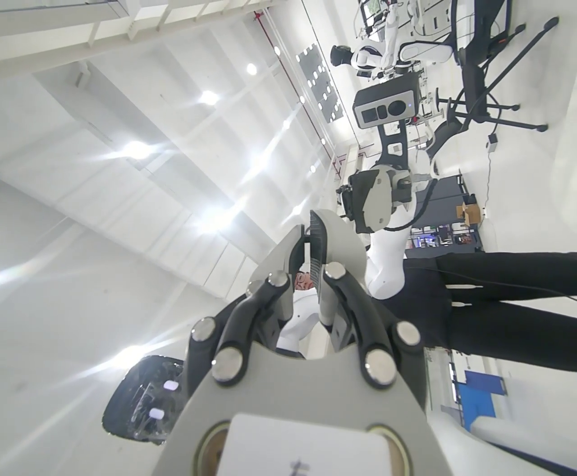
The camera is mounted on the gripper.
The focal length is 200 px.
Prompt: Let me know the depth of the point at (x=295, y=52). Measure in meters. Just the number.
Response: 6.32

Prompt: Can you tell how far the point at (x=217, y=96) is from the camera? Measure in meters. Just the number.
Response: 4.42

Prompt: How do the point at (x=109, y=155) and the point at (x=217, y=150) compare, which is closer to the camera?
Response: point at (x=109, y=155)

